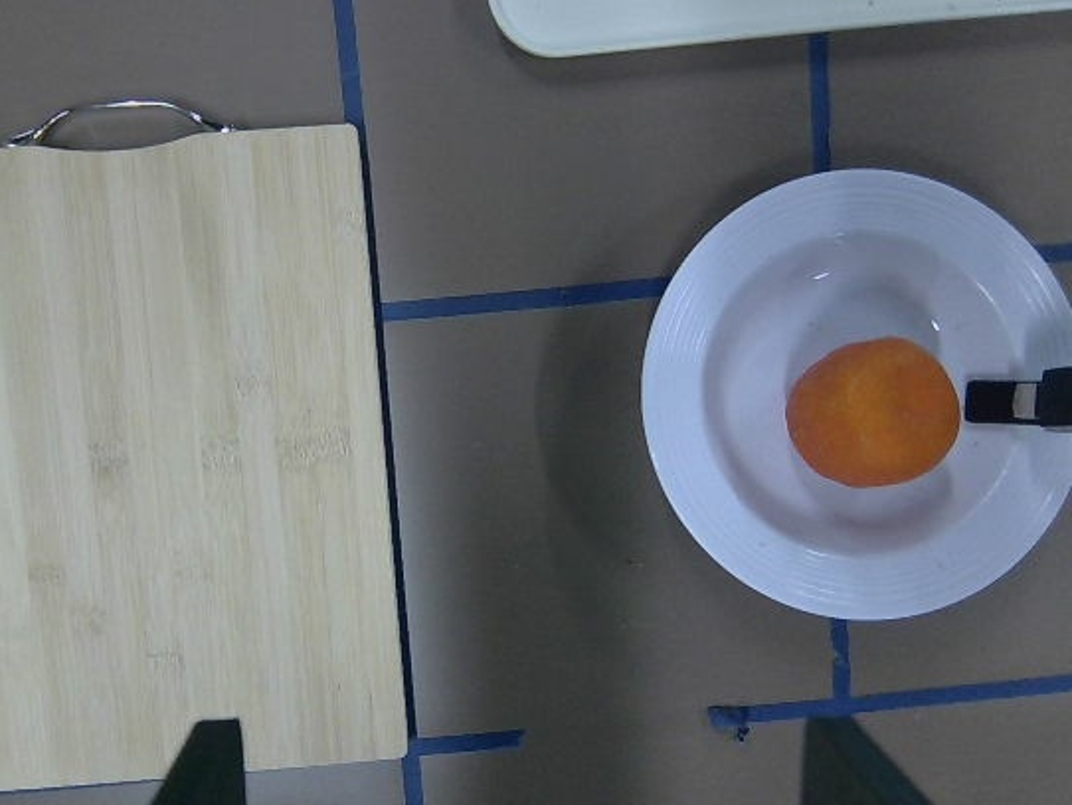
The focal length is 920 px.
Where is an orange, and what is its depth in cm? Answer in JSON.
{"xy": [871, 410], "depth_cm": 43.4}
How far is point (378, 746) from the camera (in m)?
0.490
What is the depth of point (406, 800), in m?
0.506
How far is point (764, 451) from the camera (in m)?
0.485
